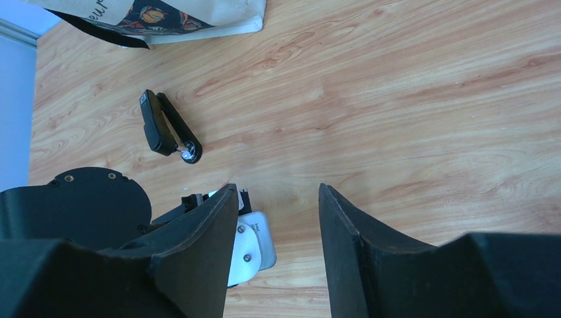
With 30 in more along my pointing direction, would I still be short of the black stapler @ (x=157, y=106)? True or false? Answer: false
left shift needed to align gripper with the black stapler? True or false? Answer: true
